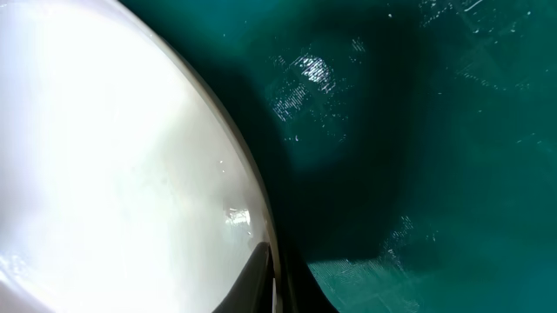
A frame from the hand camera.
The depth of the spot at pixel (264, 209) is 96 millimeters.
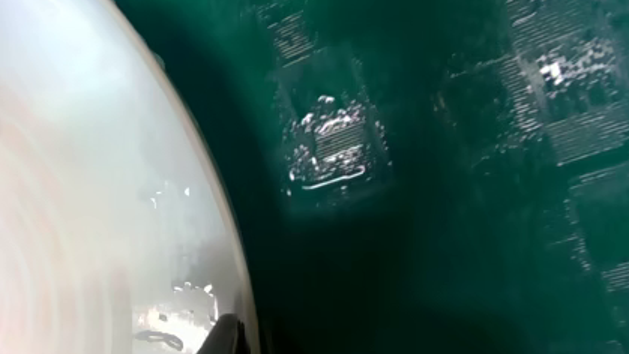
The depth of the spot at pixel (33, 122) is 98 millimeters.
